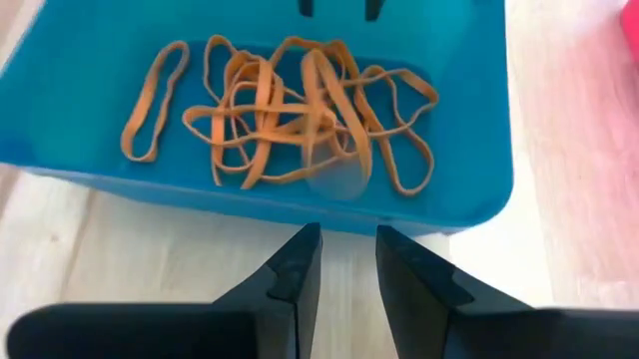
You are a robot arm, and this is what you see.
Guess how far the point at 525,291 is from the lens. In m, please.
0.151 m
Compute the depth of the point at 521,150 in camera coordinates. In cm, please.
17.5 cm
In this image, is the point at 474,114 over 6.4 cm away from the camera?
yes
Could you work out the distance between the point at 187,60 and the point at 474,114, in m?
0.166 m
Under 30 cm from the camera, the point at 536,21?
yes
